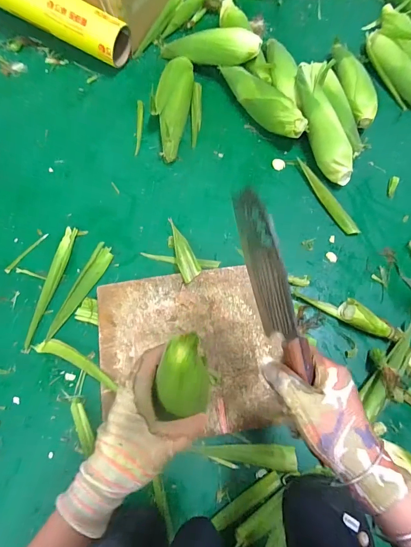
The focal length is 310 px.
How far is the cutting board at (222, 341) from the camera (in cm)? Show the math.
Edge pixels: (99, 350), (280, 350)
Actual size ≈ 29.6 cm
Apparent size = 280 − 99 = 181 px
Distance = focal length × actual size ÷ apparent size = 310 × 29.6 ÷ 181 = 50.7 cm
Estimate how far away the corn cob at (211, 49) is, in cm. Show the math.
Edge pixels: (161, 48), (260, 47)
Actual size ≈ 22.5 cm
Apparent size = √((260 − 161)² + (48 − 47)²) = 99 px
Distance = focal length × actual size ÷ apparent size = 310 × 22.5 ÷ 99 = 70.5 cm
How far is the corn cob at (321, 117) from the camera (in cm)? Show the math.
Edge pixels: (303, 62), (344, 186)
Actual size ≈ 26.2 cm
Apparent size = √((344 − 303)² + (186 − 62)²) = 131 px
Distance = focal length × actual size ÷ apparent size = 310 × 26.2 ÷ 131 = 62.0 cm
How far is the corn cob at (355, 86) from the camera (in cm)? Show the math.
Edge pixels: (338, 42), (371, 123)
Actual size ≈ 19.7 cm
Apparent size = √((371 − 338)² + (123 − 42)²) = 87 px
Distance = focal length × actual size ÷ apparent size = 310 × 19.7 ÷ 87 = 70.2 cm
